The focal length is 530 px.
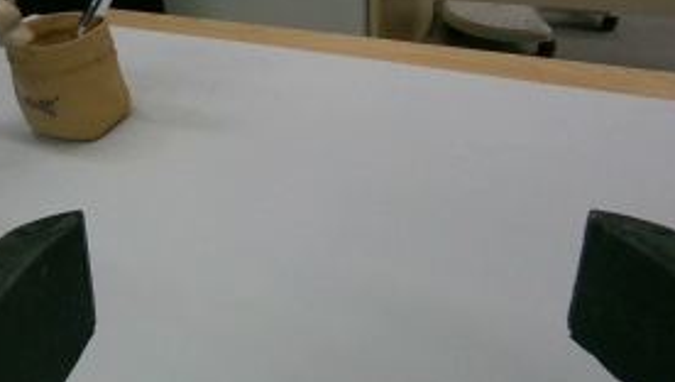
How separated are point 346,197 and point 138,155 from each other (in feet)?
0.52

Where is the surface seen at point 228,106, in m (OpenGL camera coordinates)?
(-0.088, 0.068, -0.422)

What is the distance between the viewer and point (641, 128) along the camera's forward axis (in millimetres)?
373

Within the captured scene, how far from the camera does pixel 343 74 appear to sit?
0.46 meters

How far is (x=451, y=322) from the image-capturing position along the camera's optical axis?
24.8 centimetres

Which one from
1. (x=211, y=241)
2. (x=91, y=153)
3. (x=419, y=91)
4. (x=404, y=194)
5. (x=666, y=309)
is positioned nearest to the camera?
(x=666, y=309)

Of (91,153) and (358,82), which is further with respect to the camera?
(358,82)

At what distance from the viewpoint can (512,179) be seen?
333 millimetres

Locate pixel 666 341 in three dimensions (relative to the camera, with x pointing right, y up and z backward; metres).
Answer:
(0.046, -0.021, -0.079)

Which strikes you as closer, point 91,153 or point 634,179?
point 634,179

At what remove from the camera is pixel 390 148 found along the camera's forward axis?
36.6cm

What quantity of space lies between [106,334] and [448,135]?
0.827ft

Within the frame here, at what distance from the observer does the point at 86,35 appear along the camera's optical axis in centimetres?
35.2

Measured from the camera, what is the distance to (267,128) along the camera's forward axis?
0.39 metres

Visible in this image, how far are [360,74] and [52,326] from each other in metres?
0.41

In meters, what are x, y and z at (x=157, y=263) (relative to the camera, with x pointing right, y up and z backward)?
(-0.098, -0.039, -0.281)

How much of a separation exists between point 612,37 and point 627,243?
86.08 inches

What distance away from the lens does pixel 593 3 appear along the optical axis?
135.9 cm

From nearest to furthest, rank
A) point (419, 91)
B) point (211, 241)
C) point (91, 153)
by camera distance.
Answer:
1. point (211, 241)
2. point (91, 153)
3. point (419, 91)

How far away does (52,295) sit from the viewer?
0.07 m

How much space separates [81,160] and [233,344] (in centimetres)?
21.1

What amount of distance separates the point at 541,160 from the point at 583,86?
152 millimetres

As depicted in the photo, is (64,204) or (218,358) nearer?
(218,358)
